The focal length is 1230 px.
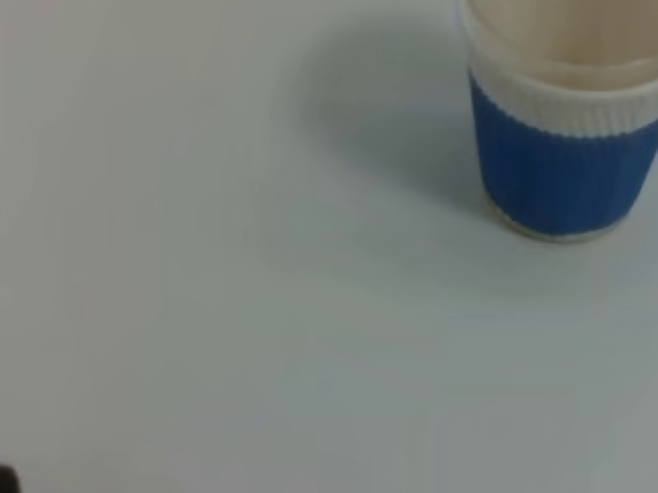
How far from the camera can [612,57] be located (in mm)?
376

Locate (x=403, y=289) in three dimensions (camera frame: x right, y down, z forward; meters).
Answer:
(0.025, 0.014, 0.413)

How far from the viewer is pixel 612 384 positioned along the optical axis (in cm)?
38.3

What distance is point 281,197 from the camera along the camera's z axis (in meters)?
0.441

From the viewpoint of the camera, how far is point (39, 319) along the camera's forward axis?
1.362 feet

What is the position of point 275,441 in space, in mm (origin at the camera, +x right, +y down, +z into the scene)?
(-16, 59, 380)

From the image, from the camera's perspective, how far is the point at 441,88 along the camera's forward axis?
1.539 feet

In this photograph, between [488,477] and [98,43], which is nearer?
[488,477]

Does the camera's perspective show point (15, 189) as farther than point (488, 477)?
Yes

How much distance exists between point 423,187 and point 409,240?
2.5 centimetres

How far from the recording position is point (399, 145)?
453 mm

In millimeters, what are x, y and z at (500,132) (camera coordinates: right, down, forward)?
(53, -35, 380)

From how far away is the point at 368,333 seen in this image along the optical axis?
40.2cm

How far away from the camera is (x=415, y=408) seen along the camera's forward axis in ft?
1.257

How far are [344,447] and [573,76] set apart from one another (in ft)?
0.430

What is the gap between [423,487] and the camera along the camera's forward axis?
36.6 cm

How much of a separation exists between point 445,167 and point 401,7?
0.087 m

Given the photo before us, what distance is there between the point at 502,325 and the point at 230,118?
13.6cm

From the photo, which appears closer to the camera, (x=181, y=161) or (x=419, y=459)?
(x=419, y=459)

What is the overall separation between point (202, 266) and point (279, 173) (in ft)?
0.158

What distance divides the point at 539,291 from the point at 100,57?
7.82 inches
